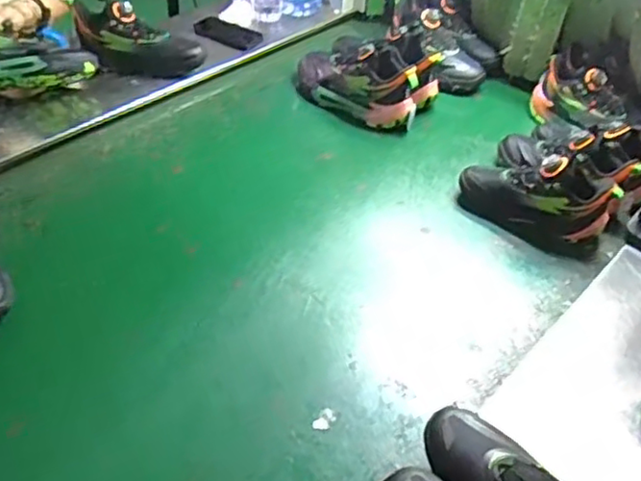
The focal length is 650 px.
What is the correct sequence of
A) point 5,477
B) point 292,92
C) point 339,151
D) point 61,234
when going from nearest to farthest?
point 5,477, point 61,234, point 339,151, point 292,92

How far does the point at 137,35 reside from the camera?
1.230 meters

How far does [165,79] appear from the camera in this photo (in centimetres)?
128.9

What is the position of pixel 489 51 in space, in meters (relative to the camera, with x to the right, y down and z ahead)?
(0.366, -0.409, 1.410)

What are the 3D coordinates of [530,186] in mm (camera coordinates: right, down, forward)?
(333, -86, 1032)

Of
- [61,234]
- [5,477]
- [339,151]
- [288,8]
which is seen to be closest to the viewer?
[5,477]

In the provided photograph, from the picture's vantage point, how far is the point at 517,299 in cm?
96.5

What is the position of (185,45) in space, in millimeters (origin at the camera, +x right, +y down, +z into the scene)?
(-264, -382, 1278)

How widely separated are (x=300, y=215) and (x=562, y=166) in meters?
0.422

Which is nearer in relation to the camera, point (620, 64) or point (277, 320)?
point (277, 320)

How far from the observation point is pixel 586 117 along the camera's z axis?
123.6cm

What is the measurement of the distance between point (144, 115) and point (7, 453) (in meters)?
0.677

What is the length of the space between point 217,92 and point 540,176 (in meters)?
0.649

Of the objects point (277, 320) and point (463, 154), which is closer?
point (277, 320)

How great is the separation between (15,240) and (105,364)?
286mm

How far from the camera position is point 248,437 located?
2.532 ft

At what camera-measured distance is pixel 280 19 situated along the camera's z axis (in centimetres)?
152.8

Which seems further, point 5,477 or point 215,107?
point 215,107

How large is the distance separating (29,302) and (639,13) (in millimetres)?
1126

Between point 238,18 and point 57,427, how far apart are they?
104.3 centimetres

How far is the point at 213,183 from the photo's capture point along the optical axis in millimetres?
1116

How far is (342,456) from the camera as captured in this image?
75.2cm

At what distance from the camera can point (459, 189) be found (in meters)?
1.107
